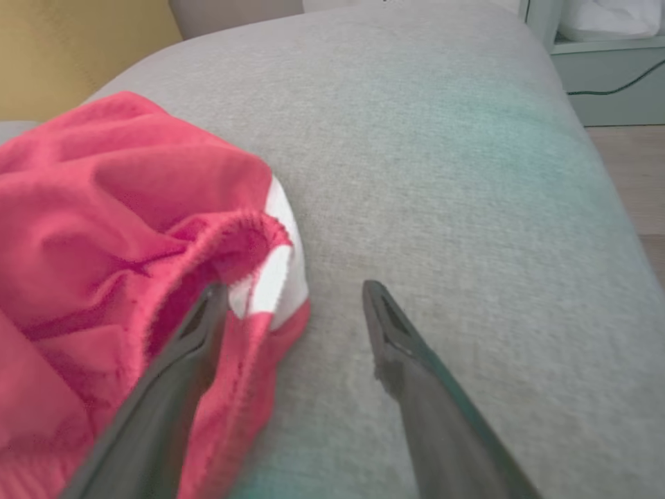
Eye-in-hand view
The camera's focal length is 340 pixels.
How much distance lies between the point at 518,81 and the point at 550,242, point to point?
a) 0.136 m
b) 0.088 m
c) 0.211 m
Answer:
a
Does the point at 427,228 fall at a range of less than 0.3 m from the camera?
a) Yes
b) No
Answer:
a
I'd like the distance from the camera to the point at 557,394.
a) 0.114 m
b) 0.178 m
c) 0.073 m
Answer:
a
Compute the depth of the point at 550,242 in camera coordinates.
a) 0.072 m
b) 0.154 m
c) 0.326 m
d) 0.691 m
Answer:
b
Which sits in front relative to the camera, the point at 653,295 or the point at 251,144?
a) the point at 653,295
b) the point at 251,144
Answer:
a
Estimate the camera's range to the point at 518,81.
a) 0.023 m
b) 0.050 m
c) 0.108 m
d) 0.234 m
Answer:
d
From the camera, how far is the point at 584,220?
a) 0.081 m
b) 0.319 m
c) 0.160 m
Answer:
c
